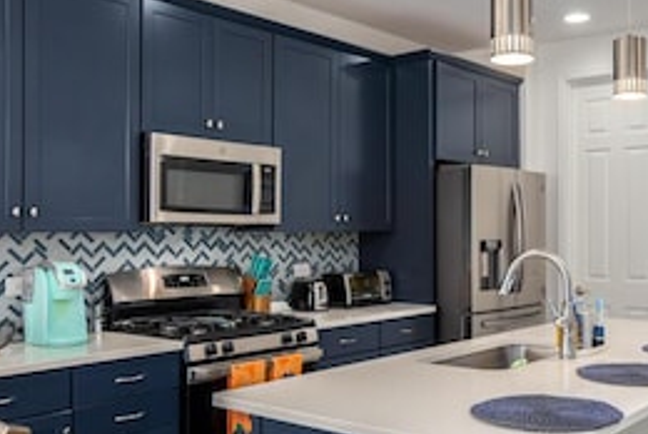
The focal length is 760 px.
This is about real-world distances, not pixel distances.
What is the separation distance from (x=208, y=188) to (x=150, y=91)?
1.69ft

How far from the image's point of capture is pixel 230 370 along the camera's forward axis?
3.37 metres

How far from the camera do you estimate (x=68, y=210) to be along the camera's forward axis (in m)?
3.39

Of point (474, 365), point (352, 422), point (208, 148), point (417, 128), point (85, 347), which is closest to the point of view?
point (352, 422)

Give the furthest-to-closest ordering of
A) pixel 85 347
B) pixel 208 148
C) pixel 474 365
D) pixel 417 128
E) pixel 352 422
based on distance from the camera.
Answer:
1. pixel 417 128
2. pixel 208 148
3. pixel 85 347
4. pixel 474 365
5. pixel 352 422

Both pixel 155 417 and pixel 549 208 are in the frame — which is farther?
pixel 549 208

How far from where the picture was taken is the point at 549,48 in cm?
534

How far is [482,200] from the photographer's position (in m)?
4.56

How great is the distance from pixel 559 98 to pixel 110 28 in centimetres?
312

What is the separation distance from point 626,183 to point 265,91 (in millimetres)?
2525

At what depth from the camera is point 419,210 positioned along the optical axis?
4708 mm

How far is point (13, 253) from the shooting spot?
11.5 ft

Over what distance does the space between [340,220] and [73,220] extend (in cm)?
160

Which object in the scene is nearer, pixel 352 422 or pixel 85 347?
pixel 352 422

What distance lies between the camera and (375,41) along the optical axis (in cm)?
521

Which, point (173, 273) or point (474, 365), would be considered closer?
point (474, 365)

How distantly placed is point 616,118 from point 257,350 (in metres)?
3.03

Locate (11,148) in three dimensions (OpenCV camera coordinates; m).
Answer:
(-1.18, -0.26, 3.21)

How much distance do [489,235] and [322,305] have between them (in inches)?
43.4

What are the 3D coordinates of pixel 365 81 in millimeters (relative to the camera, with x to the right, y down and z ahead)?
(275, -833, 4709)

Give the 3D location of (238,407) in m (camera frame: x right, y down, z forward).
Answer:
(-0.22, 0.51, 2.11)

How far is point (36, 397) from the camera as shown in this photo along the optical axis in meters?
2.90

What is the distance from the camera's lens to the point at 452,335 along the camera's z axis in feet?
14.9
